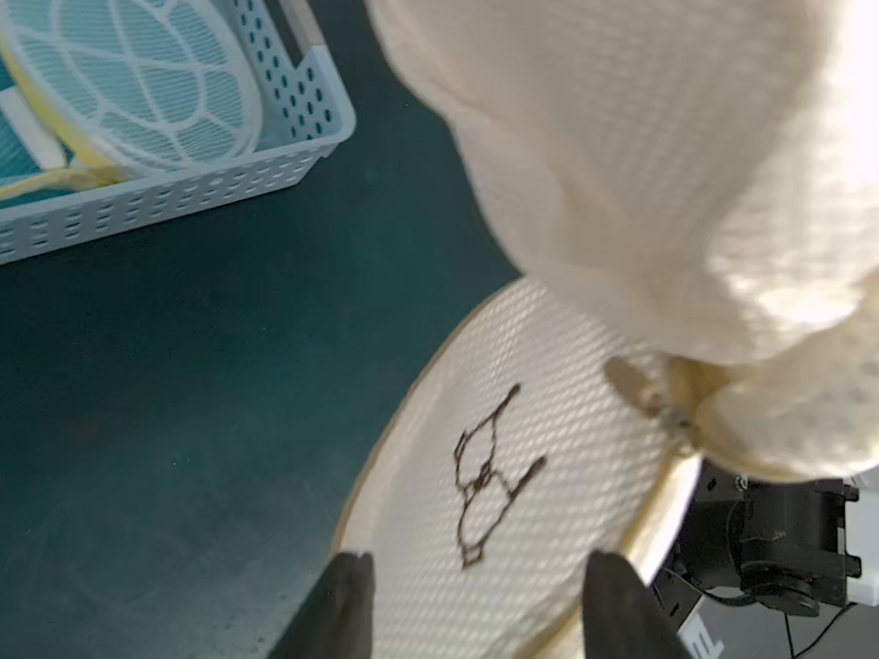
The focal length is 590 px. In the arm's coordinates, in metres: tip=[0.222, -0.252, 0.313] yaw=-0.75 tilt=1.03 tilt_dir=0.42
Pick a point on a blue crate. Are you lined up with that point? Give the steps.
Blue crate: pixel (158, 207)
Going straight down, the gripper lands at: (182, 563)
Error right in the picture ≈ -0.052 m
Error up in the picture ≈ 0.178 m
Picture right, in the arm's axes = (cos(yaw), sin(yaw)) = (cos(-0.75), sin(-0.75)) = (0.732, -0.682)
Picture up, in the arm's axes = (-sin(yaw), cos(yaw)) = (0.682, 0.732)
Move = error right × picture right + error up × picture up = -0.052 × (0.732, -0.682) + 0.178 × (0.682, 0.732) = (0.083, 0.166) m
New position = tip + move = (0.222, -0.252) + (0.083, 0.166) = (0.305, -0.086) m
Distance to move = √(0.083² + 0.166²) = 0.186 m
Lined up (within 0.02 m)? 0.186 ≥ 0.02, so no
